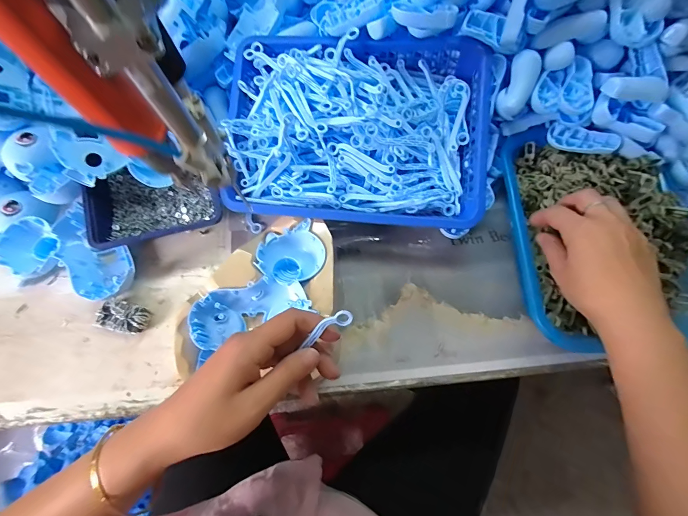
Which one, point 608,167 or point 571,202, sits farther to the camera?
point 608,167

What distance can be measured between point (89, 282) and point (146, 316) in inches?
2.94

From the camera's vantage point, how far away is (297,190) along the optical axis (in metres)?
0.37

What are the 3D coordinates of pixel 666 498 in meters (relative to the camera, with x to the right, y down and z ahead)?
(0.210, 0.157, 0.212)

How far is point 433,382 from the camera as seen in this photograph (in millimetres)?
355

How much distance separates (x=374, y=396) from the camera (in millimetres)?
971

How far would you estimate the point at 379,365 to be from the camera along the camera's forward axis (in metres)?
0.36

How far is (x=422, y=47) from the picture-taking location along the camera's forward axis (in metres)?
0.38

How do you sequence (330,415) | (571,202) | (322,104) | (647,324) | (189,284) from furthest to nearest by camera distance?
(330,415)
(189,284)
(322,104)
(571,202)
(647,324)

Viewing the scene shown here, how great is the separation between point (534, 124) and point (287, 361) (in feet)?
1.25

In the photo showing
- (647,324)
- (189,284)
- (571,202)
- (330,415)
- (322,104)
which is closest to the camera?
(647,324)

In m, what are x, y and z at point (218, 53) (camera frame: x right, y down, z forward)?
(-0.161, -0.263, 0.420)

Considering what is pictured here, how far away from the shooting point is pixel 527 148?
0.40 metres

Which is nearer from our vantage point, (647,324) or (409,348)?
(647,324)

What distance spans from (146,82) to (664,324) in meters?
0.36

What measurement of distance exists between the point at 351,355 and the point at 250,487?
20.2 cm

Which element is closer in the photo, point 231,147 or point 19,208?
point 231,147

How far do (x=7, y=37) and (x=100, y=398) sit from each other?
347 mm

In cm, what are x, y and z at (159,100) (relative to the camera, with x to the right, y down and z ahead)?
(-8.1, -7.0, 14.4)

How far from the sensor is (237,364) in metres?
0.22

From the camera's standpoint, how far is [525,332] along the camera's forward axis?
374mm

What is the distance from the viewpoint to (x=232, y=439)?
0.722ft

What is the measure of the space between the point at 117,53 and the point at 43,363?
15.67 inches
